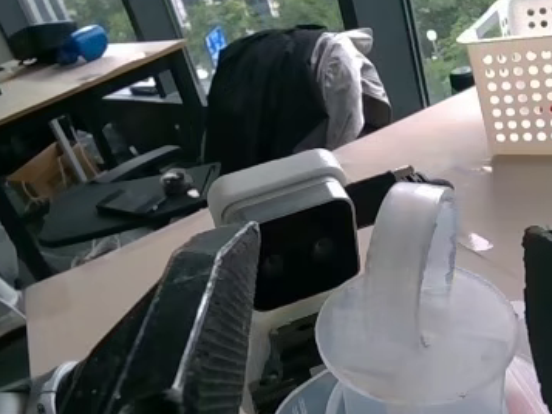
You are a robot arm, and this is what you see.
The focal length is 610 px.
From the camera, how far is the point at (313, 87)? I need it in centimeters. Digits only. 120.2
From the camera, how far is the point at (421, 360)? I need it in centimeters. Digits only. 12.0
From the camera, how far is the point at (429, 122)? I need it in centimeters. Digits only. 78.2
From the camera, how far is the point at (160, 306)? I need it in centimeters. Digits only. 7.2
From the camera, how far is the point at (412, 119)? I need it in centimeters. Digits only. 81.3
